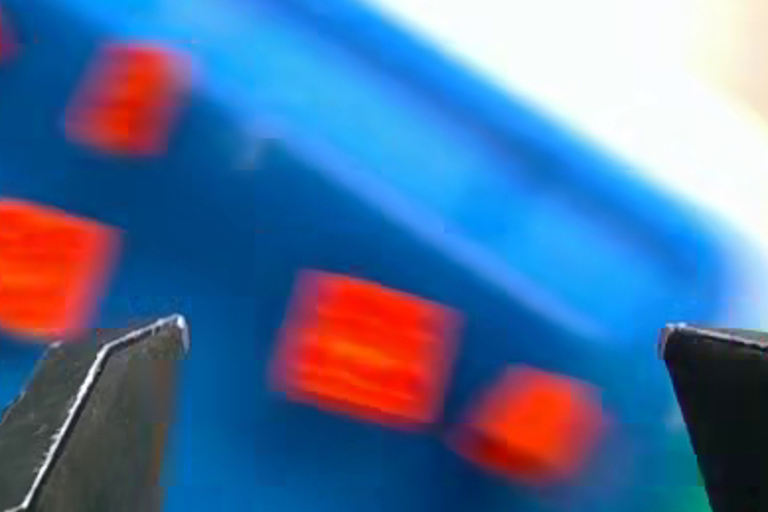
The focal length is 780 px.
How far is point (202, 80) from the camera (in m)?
0.215
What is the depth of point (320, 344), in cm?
19.7
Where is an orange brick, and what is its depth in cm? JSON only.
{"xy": [366, 348], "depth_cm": 19.8}
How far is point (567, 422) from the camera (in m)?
0.196
